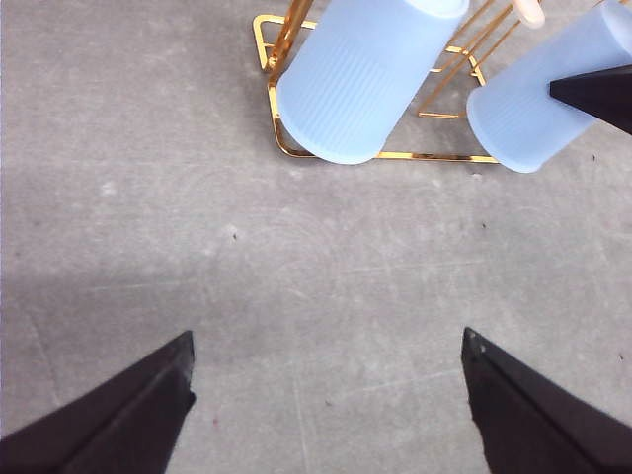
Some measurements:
3D dist the surface at (x=31, y=246) to the surface at (x=239, y=367): 0.133 metres
the rack @ (x=395, y=155) compared to the surface at (x=239, y=367), nearer: the surface at (x=239, y=367)
range the rack @ (x=395, y=155) to the surface at (x=33, y=433): 0.333 metres
3D dist the surface at (x=83, y=205) to the surface at (x=492, y=456): 0.253 metres
front-most of the surface at (x=31, y=246), the surface at (x=33, y=433): the surface at (x=33, y=433)
